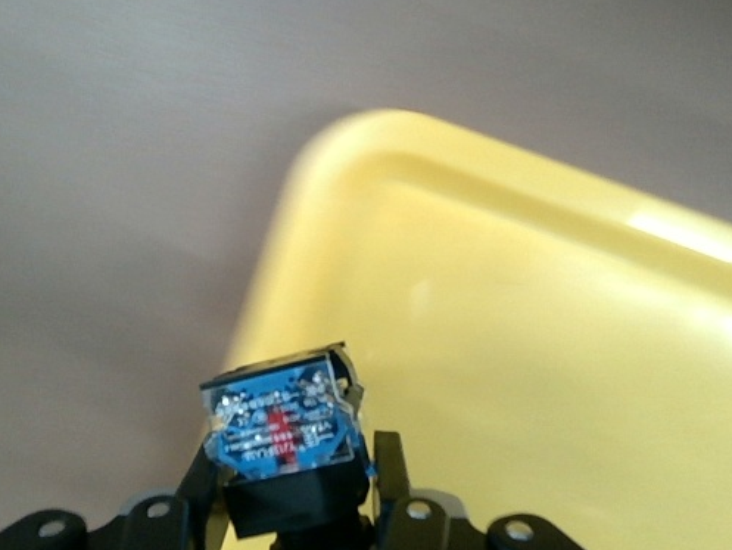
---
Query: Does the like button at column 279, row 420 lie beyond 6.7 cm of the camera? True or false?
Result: true
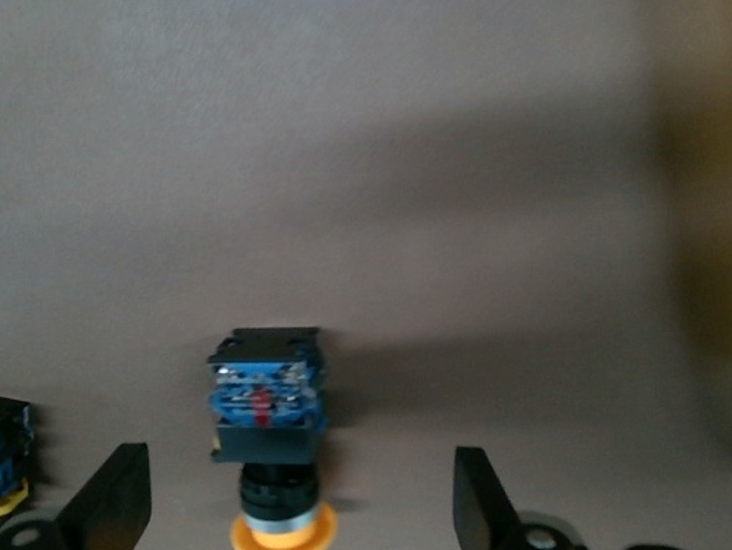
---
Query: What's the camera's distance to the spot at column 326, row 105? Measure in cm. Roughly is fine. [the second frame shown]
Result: ~18 cm
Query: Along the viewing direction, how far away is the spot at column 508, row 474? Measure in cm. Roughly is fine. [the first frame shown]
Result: ~26 cm
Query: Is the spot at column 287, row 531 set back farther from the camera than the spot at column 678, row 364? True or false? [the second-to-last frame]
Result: false
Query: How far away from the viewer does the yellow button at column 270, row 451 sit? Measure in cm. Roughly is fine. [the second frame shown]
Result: ~19 cm
